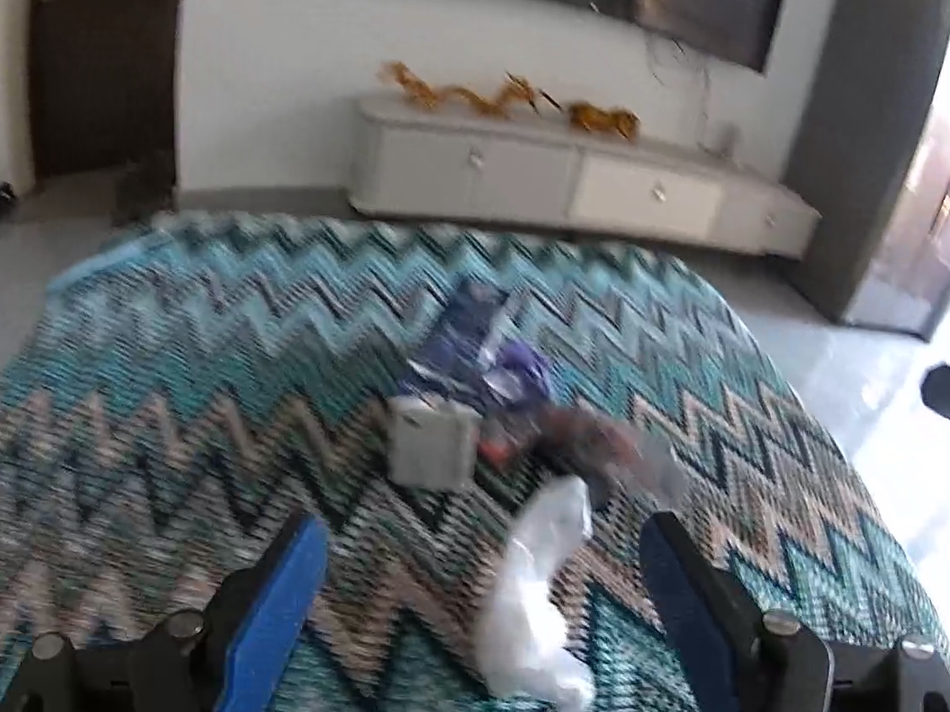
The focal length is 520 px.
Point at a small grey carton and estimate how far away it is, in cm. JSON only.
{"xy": [430, 445], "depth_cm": 23.2}
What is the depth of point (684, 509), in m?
0.269
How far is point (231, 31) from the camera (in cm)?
116.2
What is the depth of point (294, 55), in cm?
126.2
